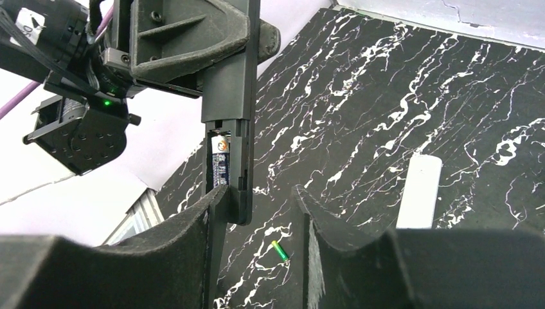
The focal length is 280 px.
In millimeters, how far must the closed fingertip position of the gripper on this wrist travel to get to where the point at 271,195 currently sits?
423

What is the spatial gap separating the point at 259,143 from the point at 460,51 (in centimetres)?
43.3

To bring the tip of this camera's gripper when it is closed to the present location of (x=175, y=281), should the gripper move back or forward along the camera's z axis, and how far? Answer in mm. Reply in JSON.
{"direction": "back", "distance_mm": 73}

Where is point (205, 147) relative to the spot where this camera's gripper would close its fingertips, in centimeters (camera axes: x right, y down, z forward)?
(-2.9, -2.3, 0.6)

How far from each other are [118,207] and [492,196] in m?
0.821

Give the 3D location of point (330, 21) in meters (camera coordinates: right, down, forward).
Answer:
(0.150, -0.356, 0.727)

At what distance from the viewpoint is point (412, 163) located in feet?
1.456

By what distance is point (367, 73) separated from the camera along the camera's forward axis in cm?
58.8

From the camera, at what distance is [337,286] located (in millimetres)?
63

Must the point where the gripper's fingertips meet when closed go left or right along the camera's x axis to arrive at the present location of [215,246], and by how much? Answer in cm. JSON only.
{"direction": "left", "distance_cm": 1.9}

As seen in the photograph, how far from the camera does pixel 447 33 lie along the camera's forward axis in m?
0.535

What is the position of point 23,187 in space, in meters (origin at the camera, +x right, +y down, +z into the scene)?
(-0.243, 0.029, 0.268)

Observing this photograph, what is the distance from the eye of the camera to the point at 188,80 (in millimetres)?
184

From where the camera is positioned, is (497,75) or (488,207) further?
(497,75)

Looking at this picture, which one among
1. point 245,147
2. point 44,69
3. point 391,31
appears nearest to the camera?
point 245,147

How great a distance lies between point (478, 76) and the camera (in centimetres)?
46.6

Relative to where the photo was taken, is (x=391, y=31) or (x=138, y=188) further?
(x=138, y=188)

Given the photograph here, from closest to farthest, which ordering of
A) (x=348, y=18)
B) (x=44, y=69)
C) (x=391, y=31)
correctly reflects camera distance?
(x=44, y=69) → (x=391, y=31) → (x=348, y=18)

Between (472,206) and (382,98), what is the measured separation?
0.250 m

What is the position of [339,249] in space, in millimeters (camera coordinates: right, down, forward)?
(15, 21, 62)

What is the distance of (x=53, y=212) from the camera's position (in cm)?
65.8

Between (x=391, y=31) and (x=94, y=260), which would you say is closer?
(x=94, y=260)

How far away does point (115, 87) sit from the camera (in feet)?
0.818

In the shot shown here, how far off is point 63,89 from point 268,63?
608mm

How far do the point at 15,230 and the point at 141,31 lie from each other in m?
0.725

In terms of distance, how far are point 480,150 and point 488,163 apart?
0.024 metres

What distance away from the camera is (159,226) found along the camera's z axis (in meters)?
0.089
